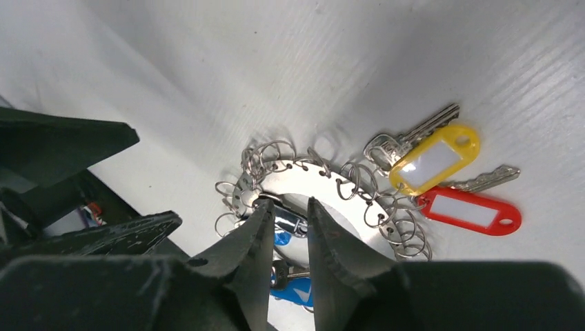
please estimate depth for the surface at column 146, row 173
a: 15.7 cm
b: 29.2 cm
b
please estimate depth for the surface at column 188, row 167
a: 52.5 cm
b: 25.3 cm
b
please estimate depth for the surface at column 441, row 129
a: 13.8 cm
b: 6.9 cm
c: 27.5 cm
a
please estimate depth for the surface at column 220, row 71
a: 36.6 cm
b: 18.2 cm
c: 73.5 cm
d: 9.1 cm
b
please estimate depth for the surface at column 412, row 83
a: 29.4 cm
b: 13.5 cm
b
